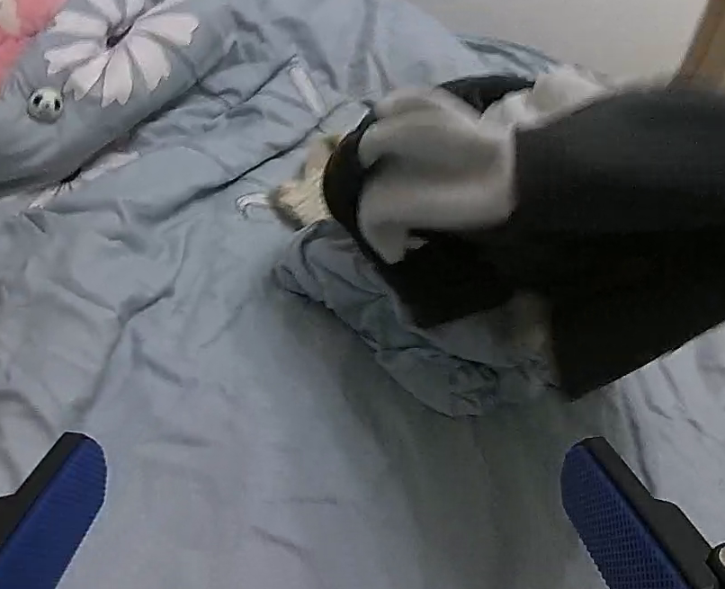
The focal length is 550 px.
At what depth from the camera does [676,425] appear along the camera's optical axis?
45.1cm

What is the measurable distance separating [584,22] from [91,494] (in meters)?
1.694

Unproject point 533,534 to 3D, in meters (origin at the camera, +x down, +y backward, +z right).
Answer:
(0.166, -0.344, 0.120)

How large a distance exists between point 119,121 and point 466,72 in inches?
20.22

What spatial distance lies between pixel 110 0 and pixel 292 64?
253 mm

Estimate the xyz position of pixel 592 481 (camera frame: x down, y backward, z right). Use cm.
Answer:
(3.9, -10.3, 4.8)

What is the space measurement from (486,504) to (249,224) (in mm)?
309

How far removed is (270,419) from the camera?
363 millimetres

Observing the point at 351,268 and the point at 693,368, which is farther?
the point at 693,368

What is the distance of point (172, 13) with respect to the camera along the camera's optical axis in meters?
0.507

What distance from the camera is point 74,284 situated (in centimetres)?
35.4

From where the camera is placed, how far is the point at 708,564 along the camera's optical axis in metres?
0.068

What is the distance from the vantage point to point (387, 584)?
303mm

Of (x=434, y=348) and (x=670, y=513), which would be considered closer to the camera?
(x=670, y=513)

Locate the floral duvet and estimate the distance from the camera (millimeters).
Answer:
(49, 317), 336 millimeters

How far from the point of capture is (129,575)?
264mm

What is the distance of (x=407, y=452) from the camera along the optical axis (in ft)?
1.224
